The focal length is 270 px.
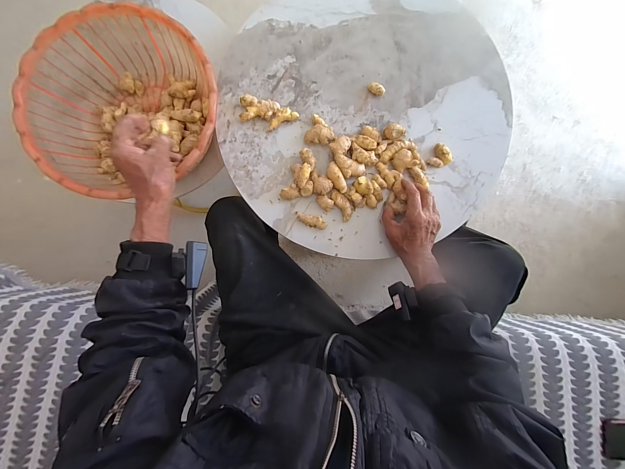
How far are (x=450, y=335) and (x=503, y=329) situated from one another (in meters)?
0.368

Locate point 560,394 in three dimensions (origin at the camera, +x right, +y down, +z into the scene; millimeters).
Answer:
(533, 345, 571)

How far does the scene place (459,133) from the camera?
0.529 m

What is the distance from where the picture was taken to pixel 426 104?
0.528 m

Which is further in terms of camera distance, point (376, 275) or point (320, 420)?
point (376, 275)

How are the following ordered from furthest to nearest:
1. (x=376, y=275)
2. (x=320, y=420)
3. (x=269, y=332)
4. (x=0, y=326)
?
(x=376, y=275), (x=0, y=326), (x=269, y=332), (x=320, y=420)

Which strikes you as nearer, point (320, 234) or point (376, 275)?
point (320, 234)

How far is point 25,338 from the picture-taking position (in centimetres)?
54.4

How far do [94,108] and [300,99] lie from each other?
17.87 inches

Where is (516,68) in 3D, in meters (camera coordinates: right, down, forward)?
(0.786, -0.639, 1.023)

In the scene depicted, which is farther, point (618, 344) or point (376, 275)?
point (376, 275)

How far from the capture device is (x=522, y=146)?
39.30 inches

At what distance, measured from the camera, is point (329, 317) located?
51.3cm

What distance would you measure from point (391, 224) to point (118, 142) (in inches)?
16.98

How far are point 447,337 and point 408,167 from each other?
0.304m

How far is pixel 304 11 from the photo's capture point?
1.753 ft

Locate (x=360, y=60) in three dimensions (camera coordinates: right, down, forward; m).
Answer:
(0.096, -0.347, 0.529)

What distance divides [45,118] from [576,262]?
63.44 inches

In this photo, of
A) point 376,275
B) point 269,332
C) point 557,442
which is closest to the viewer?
point 557,442

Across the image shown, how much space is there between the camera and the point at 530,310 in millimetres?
925

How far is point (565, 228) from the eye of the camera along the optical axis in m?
0.992

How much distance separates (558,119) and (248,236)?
1.234m

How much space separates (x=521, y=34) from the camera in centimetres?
101.7
